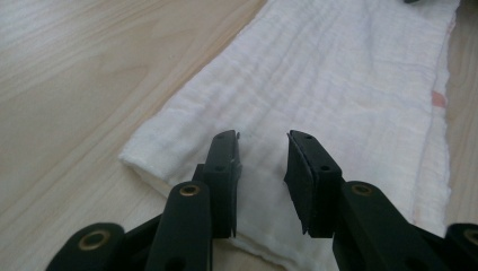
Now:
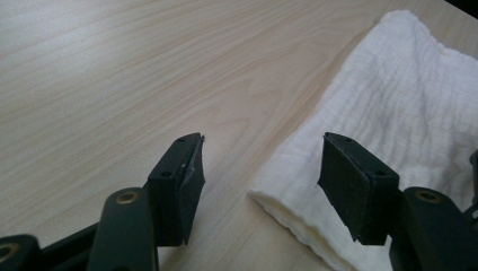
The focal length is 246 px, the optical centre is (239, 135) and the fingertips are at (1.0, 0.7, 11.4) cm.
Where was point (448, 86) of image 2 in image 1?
[401, 14]
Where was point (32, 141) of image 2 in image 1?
out of view
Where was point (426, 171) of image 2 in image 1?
[367, 112]
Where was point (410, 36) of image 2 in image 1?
out of view
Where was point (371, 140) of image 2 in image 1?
[298, 81]
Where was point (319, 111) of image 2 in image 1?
[225, 49]
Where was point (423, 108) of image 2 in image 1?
[368, 40]
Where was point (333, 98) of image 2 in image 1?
[246, 33]
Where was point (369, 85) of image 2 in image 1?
[297, 14]
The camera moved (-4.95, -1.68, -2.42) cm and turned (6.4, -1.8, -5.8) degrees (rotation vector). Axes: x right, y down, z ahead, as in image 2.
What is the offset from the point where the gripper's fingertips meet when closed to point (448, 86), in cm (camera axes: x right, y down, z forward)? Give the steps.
Match in image 1: (401, 14)
Lens distortion: small
Without the rotation = (401, 14) rotated by (-6.4, 1.8, 5.8) degrees = (415, 61)
Shift in x = 415 − 448 = -33 px
Pixels from centre = 415 − 239 = 176 px
Depth = (focal length × move right − pixels from centre × move ahead) / shift = (246 × (-4.95) − 176 × (-2.42)) / (-33) = (-1217.7 − (-425.92)) / (-33) = -791.78 / (-33) = 24.0 cm
Right of the camera ≈ 20.7 cm
Down from the camera ≈ -4.9 cm
Offset = (right, down, depth) − fingertips = (20.7, -4.9, 24.0) − (1.0, 0.7, 11.4) = (19.7, -5.6, 12.6) cm
Between the fingers? no
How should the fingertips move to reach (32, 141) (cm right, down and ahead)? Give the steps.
Match in image 1: out of view, so can't triangulate
Depth by eye ≈ 12.5 cm
Right of the camera ≈ -10.7 cm
Down from the camera ≈ 0.3 cm
Offset = (right, down, depth) − fingertips = (-10.7, 0.3, 12.5) − (1.0, 0.7, 11.4) = (-11.7, -0.4, 1.1) cm
Between the fingers? no
